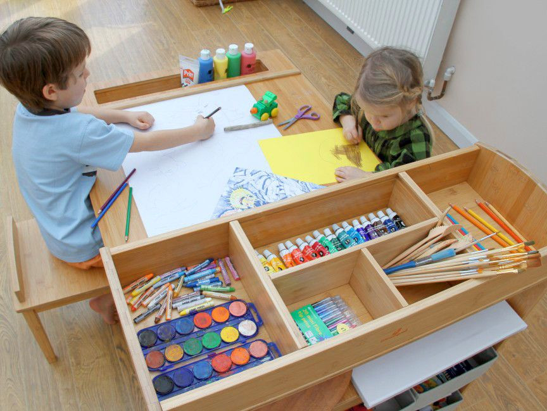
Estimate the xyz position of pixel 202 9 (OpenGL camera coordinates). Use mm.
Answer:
(-532, 1478, -3557)

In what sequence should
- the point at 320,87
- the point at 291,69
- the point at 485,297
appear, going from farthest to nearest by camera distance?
1. the point at 320,87
2. the point at 291,69
3. the point at 485,297

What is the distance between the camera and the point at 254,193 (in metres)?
1.32

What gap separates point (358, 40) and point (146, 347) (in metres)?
2.82

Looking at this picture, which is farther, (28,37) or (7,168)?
(7,168)

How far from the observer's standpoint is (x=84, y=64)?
1.30 m

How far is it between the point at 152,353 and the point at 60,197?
1.92 feet

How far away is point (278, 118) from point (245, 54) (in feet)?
1.08

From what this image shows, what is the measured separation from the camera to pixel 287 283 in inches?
42.4

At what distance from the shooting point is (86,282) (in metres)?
1.42

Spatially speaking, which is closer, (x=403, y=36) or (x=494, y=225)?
(x=494, y=225)

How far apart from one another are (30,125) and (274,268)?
0.76 meters

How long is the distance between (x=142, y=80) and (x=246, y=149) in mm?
545

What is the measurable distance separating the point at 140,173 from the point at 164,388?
2.09ft

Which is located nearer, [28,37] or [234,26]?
[28,37]

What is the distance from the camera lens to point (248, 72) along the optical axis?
1792 millimetres

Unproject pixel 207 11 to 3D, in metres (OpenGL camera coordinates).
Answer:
(-0.49, 1.45, -3.53)

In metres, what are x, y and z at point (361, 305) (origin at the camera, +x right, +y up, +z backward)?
(0.22, -0.25, -1.16)

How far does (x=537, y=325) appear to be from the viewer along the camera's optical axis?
1916mm

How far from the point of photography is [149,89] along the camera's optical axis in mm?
1750

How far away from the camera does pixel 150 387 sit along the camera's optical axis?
0.85 metres

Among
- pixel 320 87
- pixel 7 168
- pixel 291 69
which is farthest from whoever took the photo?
pixel 320 87

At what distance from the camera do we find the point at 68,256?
139 centimetres
